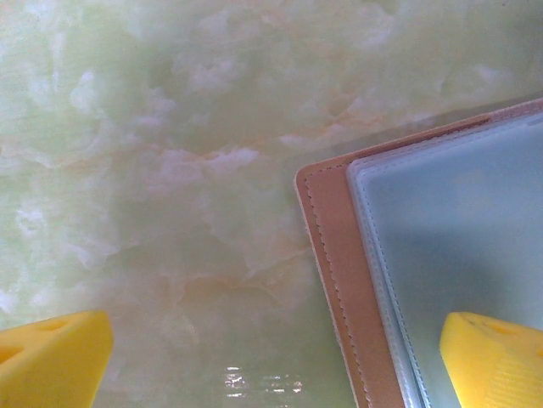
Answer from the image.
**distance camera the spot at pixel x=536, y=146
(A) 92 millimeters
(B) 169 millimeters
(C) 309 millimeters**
(A)

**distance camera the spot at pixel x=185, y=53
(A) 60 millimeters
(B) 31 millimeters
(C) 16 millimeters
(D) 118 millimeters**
(D)

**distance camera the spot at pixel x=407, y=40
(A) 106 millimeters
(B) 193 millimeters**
(A)

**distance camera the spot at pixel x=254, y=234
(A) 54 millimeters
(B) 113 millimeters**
(B)

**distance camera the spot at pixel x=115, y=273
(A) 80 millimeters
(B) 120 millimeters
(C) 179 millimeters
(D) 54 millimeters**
(B)

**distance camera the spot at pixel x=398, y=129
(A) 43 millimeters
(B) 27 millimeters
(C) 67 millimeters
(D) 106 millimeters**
(D)

